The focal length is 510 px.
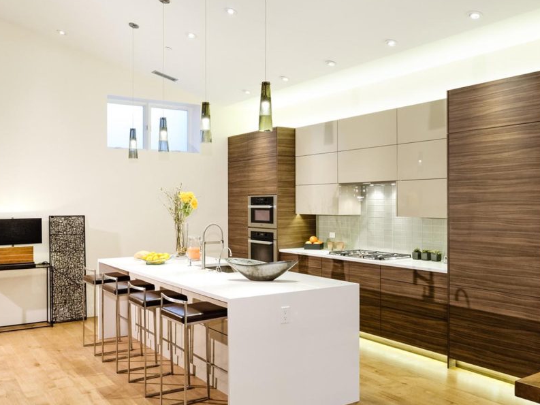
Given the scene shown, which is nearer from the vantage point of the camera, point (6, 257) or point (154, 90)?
point (6, 257)

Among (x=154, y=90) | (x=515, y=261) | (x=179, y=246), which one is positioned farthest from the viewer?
(x=154, y=90)

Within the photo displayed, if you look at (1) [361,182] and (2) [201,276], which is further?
(1) [361,182]

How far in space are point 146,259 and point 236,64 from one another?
2.56m

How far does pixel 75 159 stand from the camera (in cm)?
661

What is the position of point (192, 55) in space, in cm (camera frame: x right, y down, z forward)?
(-90, -171, 598)

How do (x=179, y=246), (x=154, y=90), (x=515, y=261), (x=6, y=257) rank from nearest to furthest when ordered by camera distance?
(x=515, y=261) < (x=179, y=246) < (x=6, y=257) < (x=154, y=90)

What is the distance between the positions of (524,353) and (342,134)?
3001 millimetres

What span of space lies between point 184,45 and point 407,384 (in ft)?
13.8

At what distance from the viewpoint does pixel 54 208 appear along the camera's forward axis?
6468mm

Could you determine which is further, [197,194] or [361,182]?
[197,194]

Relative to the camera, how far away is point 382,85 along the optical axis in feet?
19.1

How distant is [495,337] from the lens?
3973mm

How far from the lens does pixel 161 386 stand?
3.52 metres

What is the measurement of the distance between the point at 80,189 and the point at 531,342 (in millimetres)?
5406

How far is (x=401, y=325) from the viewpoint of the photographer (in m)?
4.85

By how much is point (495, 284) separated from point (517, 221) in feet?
1.78

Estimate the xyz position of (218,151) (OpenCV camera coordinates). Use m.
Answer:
(-0.77, -0.76, 7.62)

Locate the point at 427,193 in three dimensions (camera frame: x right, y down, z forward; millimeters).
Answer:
(1481, -83, 4737)

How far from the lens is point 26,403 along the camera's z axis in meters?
3.73

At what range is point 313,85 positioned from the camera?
636cm

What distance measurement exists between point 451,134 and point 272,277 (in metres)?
2.04

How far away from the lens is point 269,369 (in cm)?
324
